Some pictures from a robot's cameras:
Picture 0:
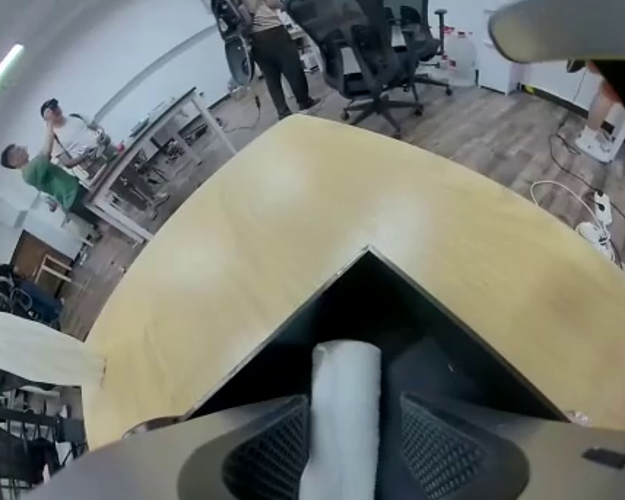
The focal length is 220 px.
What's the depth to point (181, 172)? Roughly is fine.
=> 277 cm
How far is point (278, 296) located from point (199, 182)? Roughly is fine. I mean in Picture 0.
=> 255 cm
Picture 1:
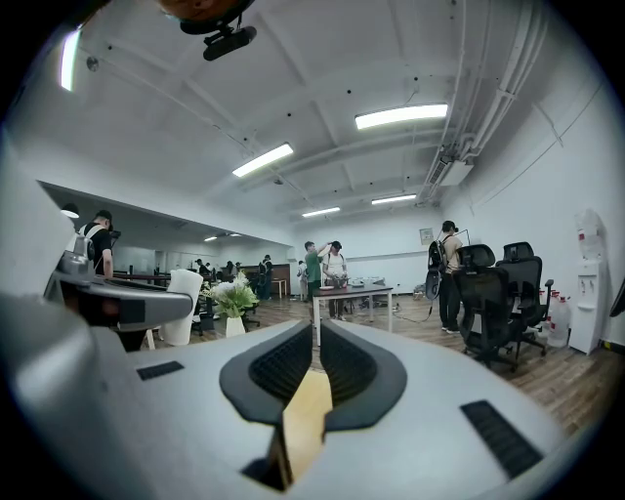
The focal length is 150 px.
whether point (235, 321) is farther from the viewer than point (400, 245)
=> no
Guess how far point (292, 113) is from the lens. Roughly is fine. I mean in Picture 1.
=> 207 cm
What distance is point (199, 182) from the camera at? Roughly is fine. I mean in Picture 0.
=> 230 cm
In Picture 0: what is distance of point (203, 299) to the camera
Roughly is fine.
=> 20 cm
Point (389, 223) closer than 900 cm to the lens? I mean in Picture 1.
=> yes
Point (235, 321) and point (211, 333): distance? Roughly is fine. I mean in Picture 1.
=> 268 cm
